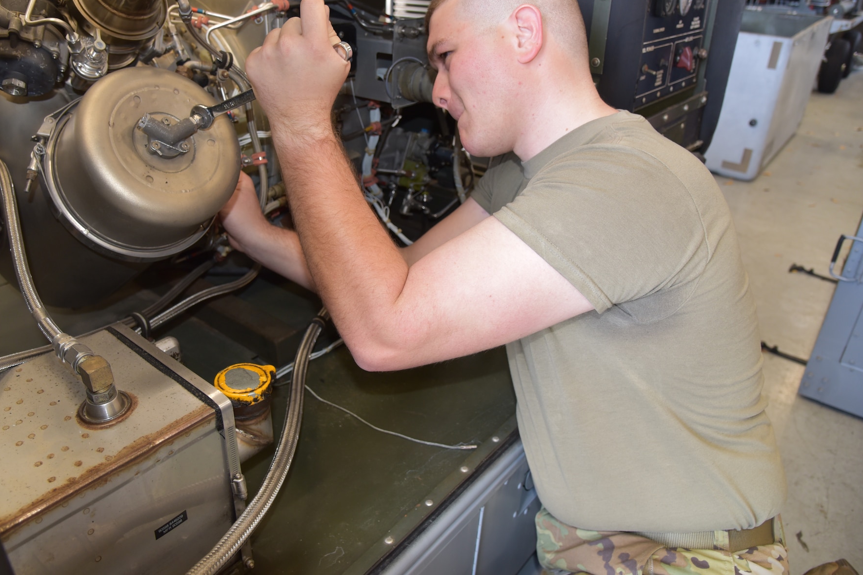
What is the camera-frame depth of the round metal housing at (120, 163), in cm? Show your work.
Edge pixels: (39, 164), (240, 164)
Physical span across the view: about 26.8 cm
Span in the image = 240 - 39 = 201 px
Focal length: about 630 px
Distance from the camera = focal length * physical span / span in the image = 630 * 26.8 / 201 = 84.0 cm
